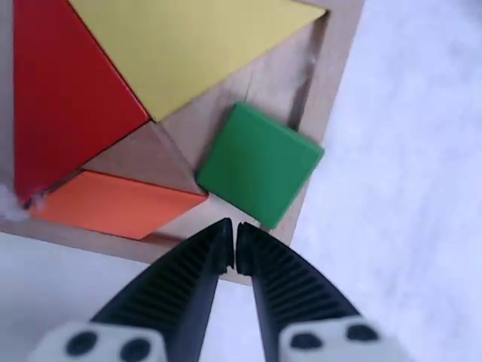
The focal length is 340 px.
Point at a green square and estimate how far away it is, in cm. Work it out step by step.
Location: (260, 165)
Edge pixels: (213, 138), (299, 191)
Apparent size = sqrt((299 - 213)**2 + (191 - 138)**2) = 101 px
Actual size ~ 4.0 cm
Depth = focal length * actual size / apparent size = 340 * 4.0 / 101 = 13.5 cm
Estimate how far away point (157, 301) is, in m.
0.088
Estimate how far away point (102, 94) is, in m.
0.126
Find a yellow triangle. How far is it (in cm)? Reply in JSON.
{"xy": [196, 44], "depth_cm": 12.1}
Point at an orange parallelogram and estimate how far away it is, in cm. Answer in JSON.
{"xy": [113, 204], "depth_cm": 14.2}
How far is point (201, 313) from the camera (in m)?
0.101
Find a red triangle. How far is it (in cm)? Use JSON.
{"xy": [68, 99], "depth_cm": 12.6}
